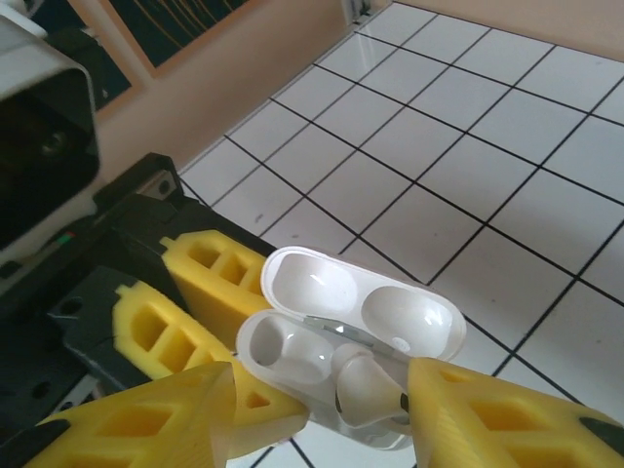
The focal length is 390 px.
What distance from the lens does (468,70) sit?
0.553 m

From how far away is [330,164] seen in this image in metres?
0.529

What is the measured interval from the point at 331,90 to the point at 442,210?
0.950 feet

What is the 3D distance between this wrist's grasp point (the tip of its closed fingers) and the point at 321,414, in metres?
0.022

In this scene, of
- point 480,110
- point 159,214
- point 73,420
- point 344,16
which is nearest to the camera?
point 73,420

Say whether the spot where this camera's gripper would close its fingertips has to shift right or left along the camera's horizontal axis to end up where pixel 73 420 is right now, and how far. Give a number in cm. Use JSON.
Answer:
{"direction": "left", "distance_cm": 4.2}

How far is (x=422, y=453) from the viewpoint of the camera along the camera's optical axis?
8.2 centimetres

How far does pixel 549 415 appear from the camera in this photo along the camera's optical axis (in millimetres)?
63

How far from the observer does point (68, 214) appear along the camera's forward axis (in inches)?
5.01

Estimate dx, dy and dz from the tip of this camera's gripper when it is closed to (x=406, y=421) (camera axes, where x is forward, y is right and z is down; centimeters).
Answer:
(0.6, 2.2, 1.3)

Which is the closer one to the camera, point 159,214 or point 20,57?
point 20,57

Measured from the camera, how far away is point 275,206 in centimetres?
51.7

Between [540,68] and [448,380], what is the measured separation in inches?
22.93

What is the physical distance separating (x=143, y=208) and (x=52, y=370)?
0.059 metres

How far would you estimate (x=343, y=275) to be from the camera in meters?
0.111

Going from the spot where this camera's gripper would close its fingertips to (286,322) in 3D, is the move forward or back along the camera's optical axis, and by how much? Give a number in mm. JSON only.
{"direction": "forward", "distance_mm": 23}

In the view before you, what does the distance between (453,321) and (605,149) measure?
45.4 cm

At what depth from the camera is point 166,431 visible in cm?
6.1

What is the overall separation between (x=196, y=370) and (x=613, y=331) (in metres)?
0.388

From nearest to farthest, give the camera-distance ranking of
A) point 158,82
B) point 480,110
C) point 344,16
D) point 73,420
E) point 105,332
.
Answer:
1. point 73,420
2. point 105,332
3. point 480,110
4. point 158,82
5. point 344,16

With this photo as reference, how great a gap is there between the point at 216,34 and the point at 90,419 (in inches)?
25.98

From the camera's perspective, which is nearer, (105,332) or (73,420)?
(73,420)

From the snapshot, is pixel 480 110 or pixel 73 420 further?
pixel 480 110

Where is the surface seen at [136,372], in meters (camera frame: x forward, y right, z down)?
(0.100, -0.046, 0.035)

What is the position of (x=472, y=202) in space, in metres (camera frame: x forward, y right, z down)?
(0.439, 0.184, -0.041)

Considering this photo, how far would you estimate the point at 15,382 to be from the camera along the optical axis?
0.113m

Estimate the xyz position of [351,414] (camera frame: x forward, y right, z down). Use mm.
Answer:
(98, 10, 45)
